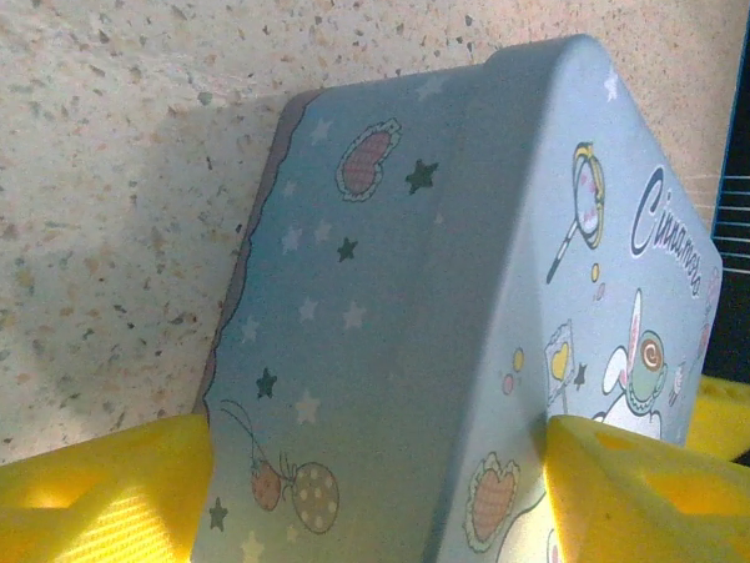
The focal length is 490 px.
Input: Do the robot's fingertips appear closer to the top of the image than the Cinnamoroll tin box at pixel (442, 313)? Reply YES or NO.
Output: NO
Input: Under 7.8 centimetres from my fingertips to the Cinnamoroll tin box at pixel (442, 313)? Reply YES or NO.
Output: YES
